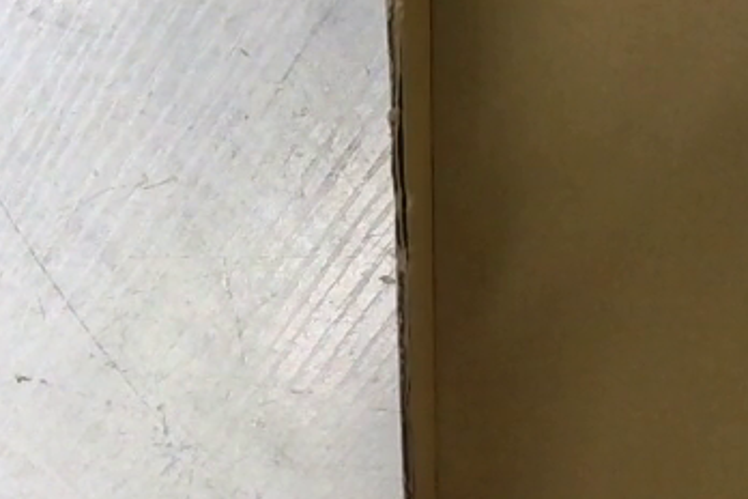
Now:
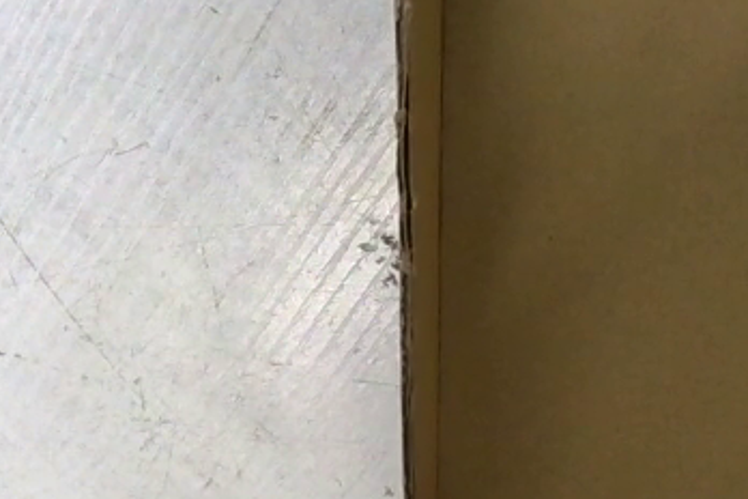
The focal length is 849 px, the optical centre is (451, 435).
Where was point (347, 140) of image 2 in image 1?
[370, 177]
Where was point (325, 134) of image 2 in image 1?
[349, 171]
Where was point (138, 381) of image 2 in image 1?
[161, 407]
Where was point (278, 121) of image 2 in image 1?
[303, 158]
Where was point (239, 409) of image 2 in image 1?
[260, 436]
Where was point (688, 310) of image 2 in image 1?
[700, 344]
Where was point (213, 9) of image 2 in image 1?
[243, 51]
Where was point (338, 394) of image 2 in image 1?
[357, 422]
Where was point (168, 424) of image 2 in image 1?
[189, 450]
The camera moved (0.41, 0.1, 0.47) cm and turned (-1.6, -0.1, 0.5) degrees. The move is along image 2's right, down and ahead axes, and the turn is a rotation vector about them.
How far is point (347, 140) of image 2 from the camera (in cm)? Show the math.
Same point in image 1: (370, 177)
Lens distortion: small
Without the rotation = (370, 177) rotated by (1.6, 0.1, -0.5) degrees = (368, 152)
Disparity in x = 368 - 347 = 21 px
Pixels from centre = 368 - 451 = -83 px
Depth = (focal length * move right - pixels from centre * move ahead) / disparity = (849 * 0.41 - (-83) * 0.47) / 21 = (348.09 - (-39.01)) / 21 = 387.1 / 21 = 18.4 cm
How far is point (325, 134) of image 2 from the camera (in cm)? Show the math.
Same point in image 1: (349, 171)
Lens distortion: small
Without the rotation = (349, 171) rotated by (1.6, 0.1, -0.5) degrees = (347, 146)
Disparity in x = 347 - 325 = 22 px
Pixels from centre = 347 - 451 = -104 px
Depth = (focal length * move right - pixels from centre * move ahead) / disparity = (849 * 0.41 - (-104) * 0.47) / 22 = (348.09 - (-48.88)) / 22 = 396.97 / 22 = 18.0 cm
